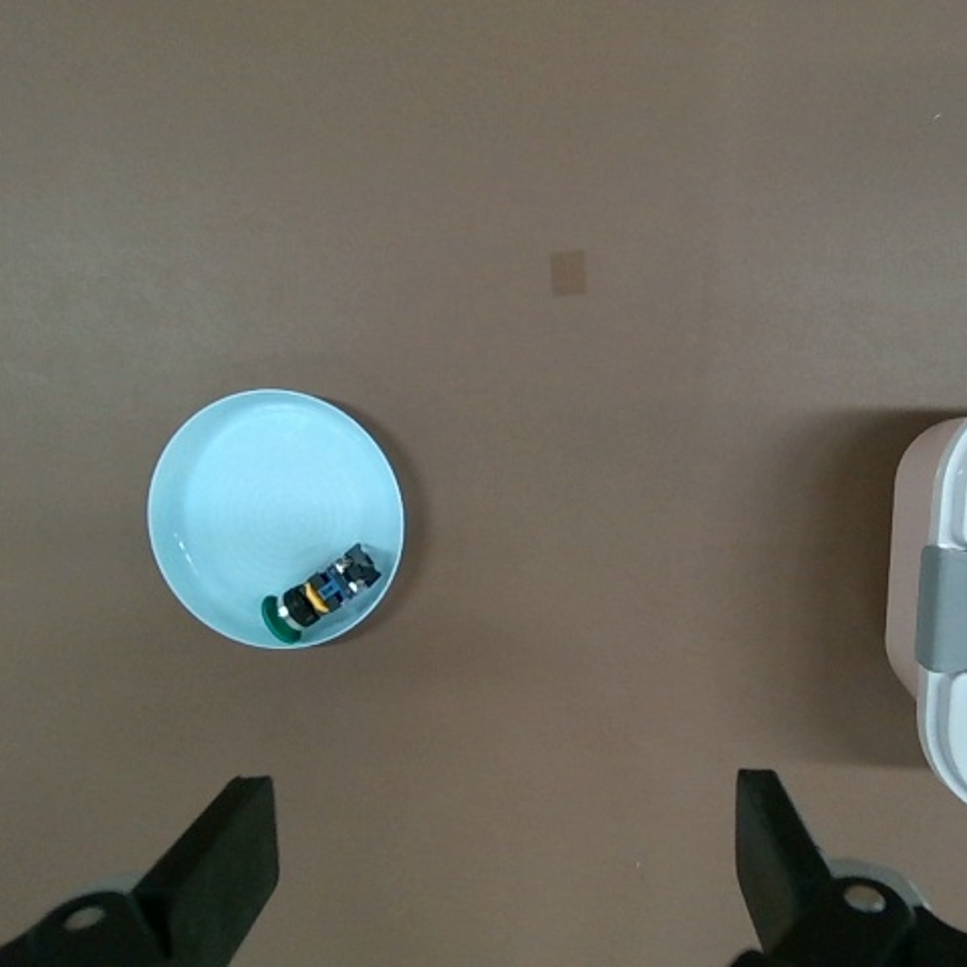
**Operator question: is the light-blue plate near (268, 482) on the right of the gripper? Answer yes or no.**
no

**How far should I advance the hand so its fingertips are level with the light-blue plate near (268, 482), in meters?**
0.399 meters

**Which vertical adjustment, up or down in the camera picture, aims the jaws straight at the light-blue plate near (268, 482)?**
up

